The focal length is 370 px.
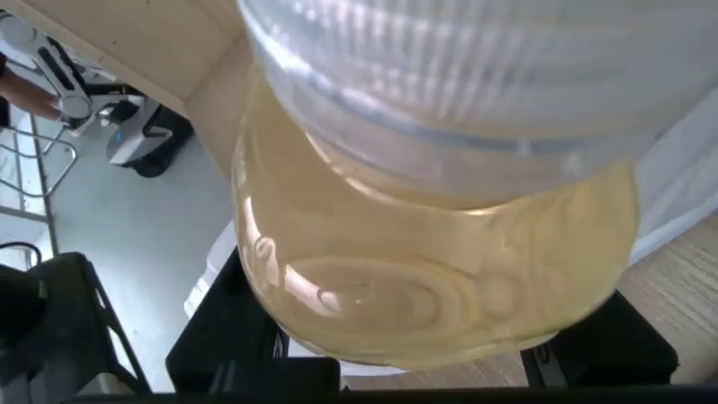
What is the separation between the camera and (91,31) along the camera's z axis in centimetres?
42.6

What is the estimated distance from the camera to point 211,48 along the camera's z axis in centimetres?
50.7

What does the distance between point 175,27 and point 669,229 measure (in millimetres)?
542

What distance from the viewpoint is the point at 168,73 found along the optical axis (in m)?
0.497

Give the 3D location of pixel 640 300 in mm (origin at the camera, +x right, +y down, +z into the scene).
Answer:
(157, 56, 203)

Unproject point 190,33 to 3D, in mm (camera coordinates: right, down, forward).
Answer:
(-219, -219, 481)

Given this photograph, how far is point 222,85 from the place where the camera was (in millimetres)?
487

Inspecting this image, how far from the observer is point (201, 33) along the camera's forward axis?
1.603ft

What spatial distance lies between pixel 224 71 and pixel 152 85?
100 mm

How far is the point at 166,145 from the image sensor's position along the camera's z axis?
5.276ft

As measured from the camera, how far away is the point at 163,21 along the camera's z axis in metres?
0.458

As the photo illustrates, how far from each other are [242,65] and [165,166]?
139.0cm

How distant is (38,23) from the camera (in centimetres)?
40.1

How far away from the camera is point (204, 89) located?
0.508 meters

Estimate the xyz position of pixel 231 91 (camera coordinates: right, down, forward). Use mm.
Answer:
(-161, -139, 471)
